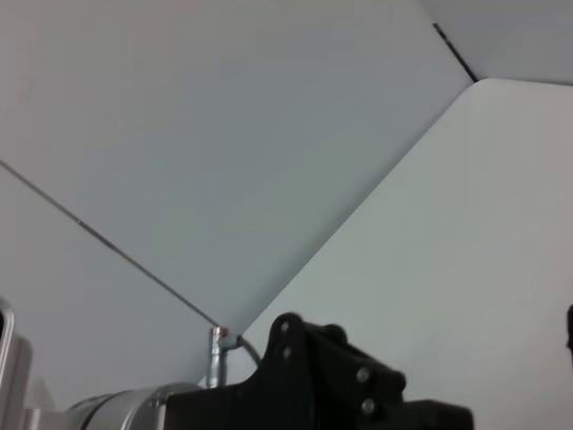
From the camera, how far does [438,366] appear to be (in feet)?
1.60

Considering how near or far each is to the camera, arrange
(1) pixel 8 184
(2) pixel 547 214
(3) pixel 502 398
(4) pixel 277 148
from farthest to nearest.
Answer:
1. (4) pixel 277 148
2. (1) pixel 8 184
3. (2) pixel 547 214
4. (3) pixel 502 398

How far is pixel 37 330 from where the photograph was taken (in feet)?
2.14

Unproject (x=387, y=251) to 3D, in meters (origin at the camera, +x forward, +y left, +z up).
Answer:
(0.630, -0.100, -0.036)

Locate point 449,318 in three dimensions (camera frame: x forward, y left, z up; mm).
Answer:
(513, -131, -84)

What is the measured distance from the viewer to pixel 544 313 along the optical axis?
1.493 feet

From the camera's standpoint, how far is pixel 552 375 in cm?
41.8

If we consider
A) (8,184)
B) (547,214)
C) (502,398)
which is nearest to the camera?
(502,398)

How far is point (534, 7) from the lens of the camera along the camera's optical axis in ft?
1.86

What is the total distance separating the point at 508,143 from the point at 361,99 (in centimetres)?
17.3

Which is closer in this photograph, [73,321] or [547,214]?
[547,214]

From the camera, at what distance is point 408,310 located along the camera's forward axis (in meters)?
0.55

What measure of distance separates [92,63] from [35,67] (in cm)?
5.0

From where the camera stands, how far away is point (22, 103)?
596 mm

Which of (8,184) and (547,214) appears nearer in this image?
(547,214)

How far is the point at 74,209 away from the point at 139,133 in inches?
3.89

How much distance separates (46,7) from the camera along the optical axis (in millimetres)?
584

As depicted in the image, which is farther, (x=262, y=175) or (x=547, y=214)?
(x=262, y=175)

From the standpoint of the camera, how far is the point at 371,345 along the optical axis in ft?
1.81

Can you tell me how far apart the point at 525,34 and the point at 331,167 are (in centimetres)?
24.0

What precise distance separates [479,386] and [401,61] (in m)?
0.40

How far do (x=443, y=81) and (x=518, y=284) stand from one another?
0.33 m

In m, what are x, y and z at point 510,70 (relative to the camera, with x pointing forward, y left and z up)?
(0.684, -0.238, 0.154)
